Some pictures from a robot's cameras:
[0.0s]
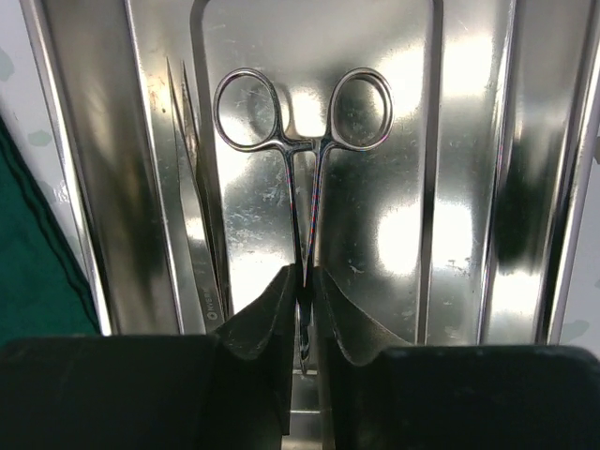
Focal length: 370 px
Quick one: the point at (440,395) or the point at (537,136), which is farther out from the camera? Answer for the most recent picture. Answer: the point at (537,136)
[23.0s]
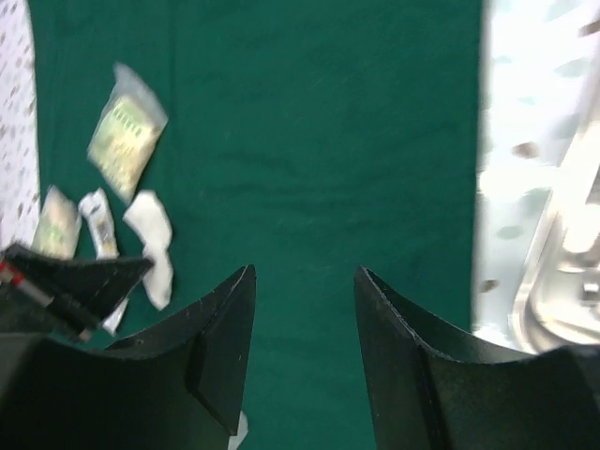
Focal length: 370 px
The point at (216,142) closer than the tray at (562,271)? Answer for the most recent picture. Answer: no
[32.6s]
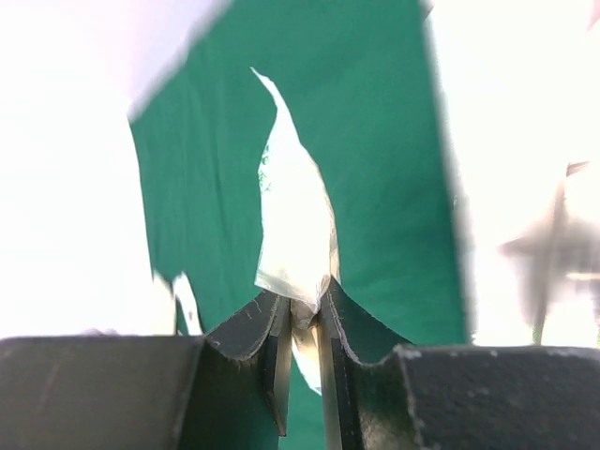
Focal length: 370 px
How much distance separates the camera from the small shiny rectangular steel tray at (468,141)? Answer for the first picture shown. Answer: about 14.3 cm
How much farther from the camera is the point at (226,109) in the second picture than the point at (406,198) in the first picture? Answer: 18.0 cm
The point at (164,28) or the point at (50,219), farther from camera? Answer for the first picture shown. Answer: the point at (50,219)
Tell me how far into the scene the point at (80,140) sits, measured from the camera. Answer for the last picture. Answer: about 75.6 cm
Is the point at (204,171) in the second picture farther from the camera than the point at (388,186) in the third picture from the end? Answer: yes
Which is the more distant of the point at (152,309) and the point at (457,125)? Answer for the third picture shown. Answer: the point at (152,309)
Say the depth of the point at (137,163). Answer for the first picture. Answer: about 15.1 cm
